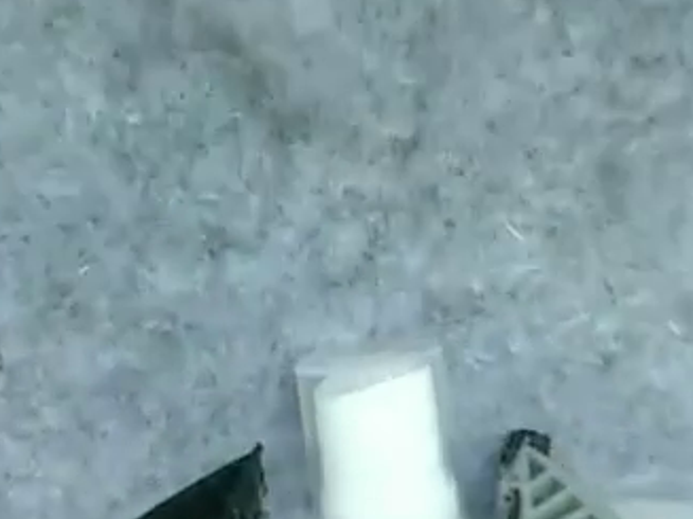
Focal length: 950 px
depth at the point at x=564, y=142 - 11 cm
distance from the point at x=70, y=412 to the point at x=480, y=240 - 5 cm
line length the point at x=643, y=62 to the point at x=564, y=142 - 1 cm
the point at x=293, y=337 depth - 11 cm
camera range to the point at x=643, y=62 - 11 cm
measured depth of the point at x=70, y=412 - 11 cm
